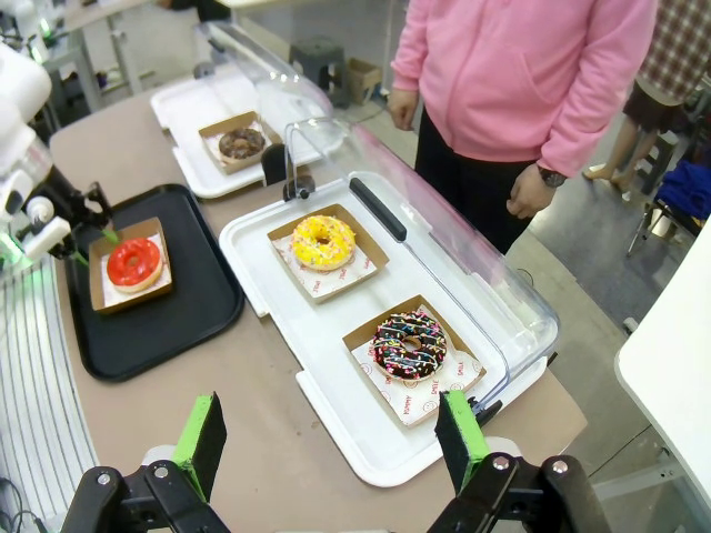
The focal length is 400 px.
Q: To drag the tray located at (122, 344) toward the middle of the image, which side of it do you hold, right or left?
A: Right
Q: A puck slides from the tray located at (122, 344) horizontally toward the right border of the image. Will it go over the image's central vertical line?
A: Yes
Q: Suppose a camera move to centre the brown donut located at (242, 143) is too small. Which side of centre will the brown donut located at (242, 143) still be on, left or right?
A: Left
